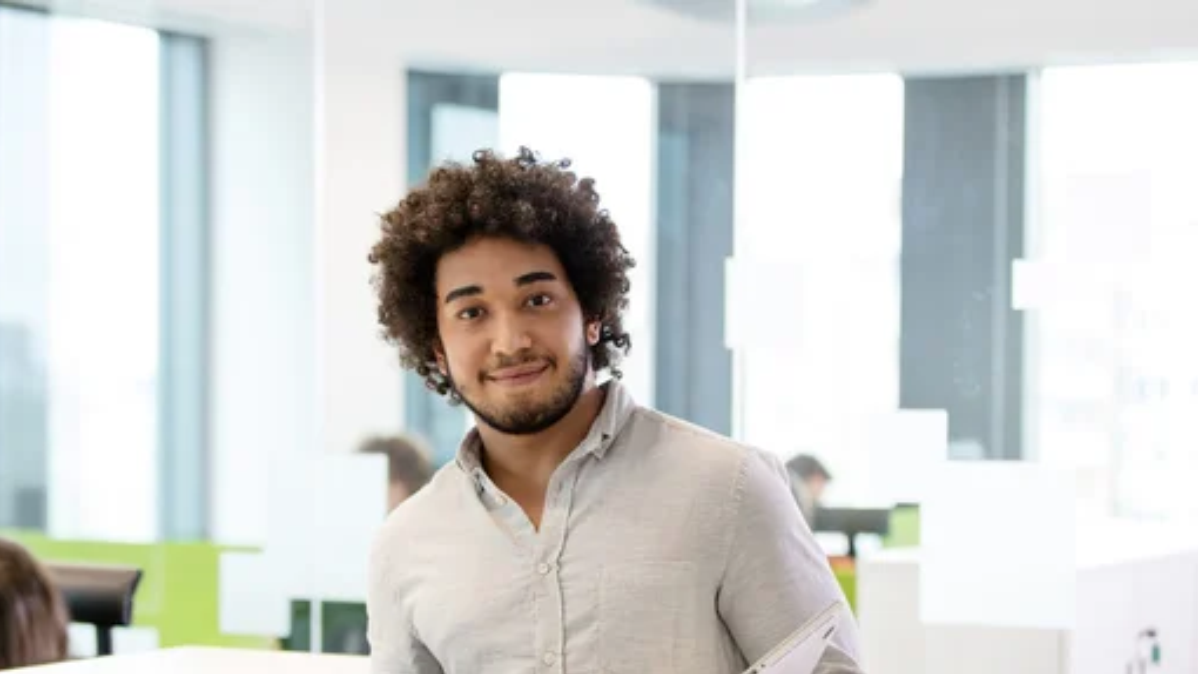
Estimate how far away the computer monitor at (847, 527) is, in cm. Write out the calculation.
Edges: (812, 529), (889, 530)
Actual span ≈ 15.7 cm
Span in pixels = sqrt((889 - 812)^2 + (530 - 529)^2) = 77 px
Focal length ≈ 1840 px
Depth = focal length * actual span / span in pixels = 1840 * 15.7 / 77 = 375.2 cm
